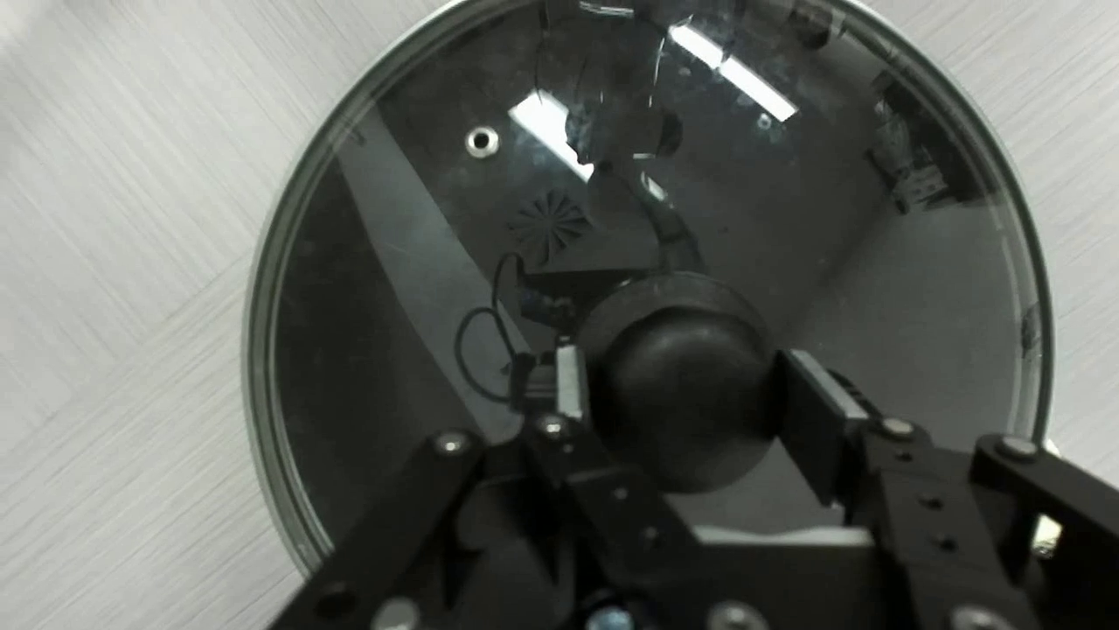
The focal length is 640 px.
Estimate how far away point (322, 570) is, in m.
0.090
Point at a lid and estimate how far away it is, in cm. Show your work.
Location: (724, 138)
Opposite edges: (248, 309), (1013, 172)
Size in pixels = √((1013 - 248)² + (309 - 172)²) = 777 px
Physical size ≈ 24.9 cm
Depth = focal length × physical size / size in pixels = 640 × 24.9 / 777 = 20.5 cm
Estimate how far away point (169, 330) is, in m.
0.311
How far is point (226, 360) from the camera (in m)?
0.313
